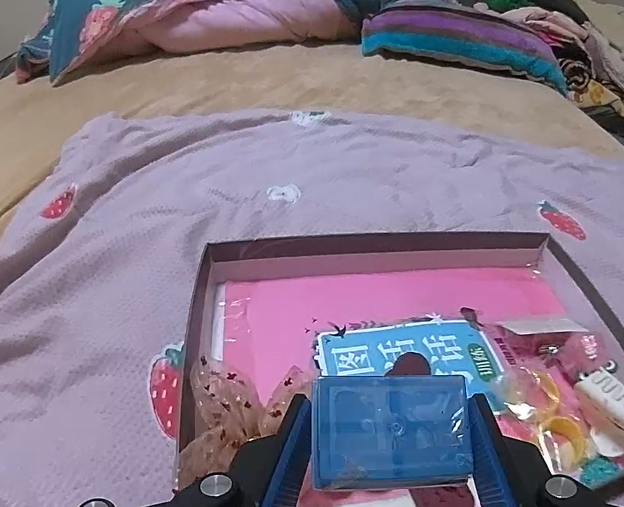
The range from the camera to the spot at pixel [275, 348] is 284 millimetres.
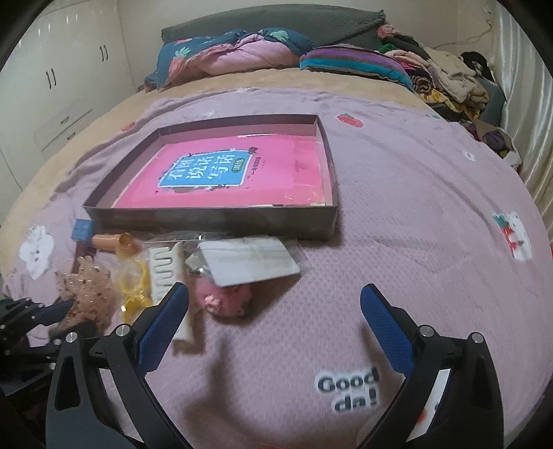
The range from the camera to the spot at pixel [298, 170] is 259 millimetres.
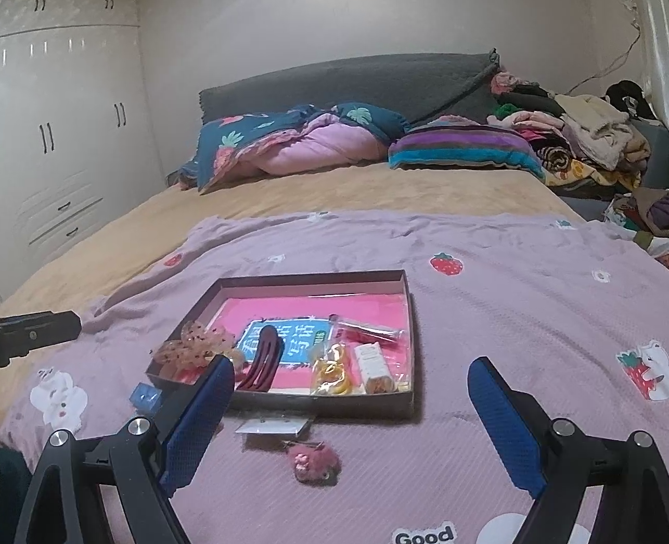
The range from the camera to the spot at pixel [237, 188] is 1325 millimetres.
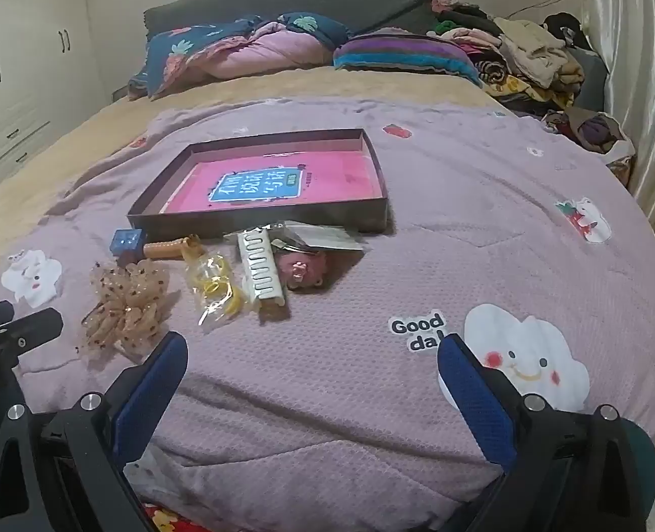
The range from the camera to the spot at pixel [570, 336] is 218 millimetres.
